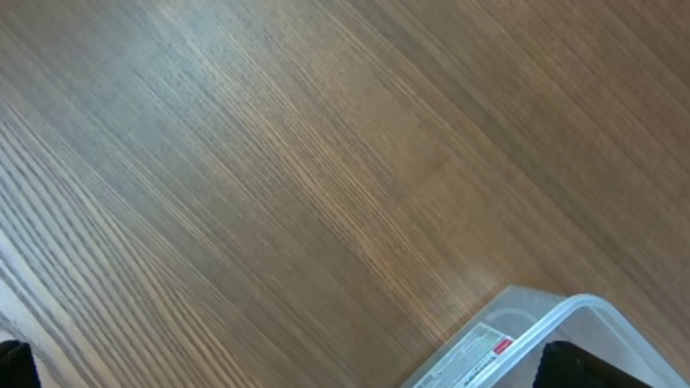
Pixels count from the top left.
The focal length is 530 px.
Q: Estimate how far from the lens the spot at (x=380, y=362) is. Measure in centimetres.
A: ~40.7 cm
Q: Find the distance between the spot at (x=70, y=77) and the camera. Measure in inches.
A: ~14.8 in
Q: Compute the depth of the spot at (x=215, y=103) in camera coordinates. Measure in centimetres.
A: ~39.0 cm
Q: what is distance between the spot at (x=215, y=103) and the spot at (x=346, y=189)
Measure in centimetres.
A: ~11.9 cm
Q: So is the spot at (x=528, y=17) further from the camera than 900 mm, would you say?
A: No
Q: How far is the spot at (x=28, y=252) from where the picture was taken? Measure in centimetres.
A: ~37.1 cm
